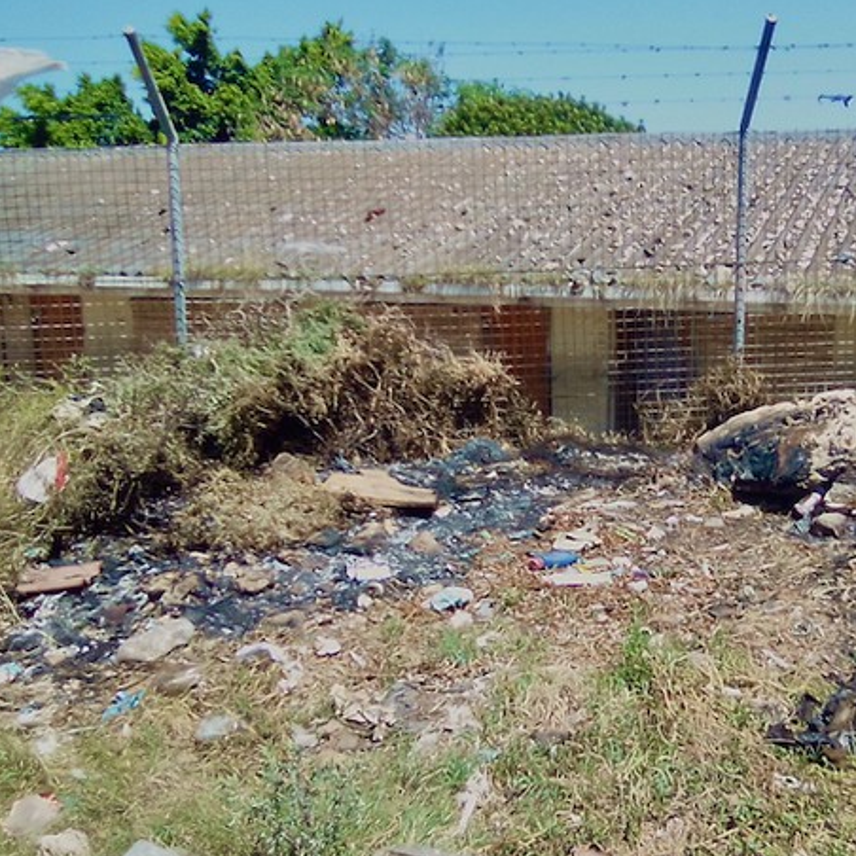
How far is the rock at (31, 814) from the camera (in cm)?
309.8
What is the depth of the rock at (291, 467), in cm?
568.0
